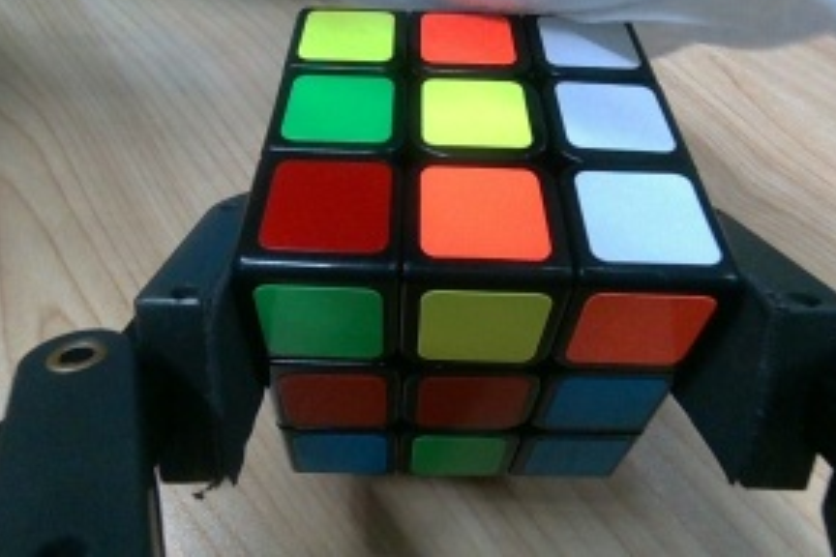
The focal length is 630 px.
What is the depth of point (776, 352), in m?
0.069
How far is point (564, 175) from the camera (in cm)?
8.0
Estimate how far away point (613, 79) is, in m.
0.092
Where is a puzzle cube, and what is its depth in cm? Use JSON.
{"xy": [474, 253], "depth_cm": 7.2}
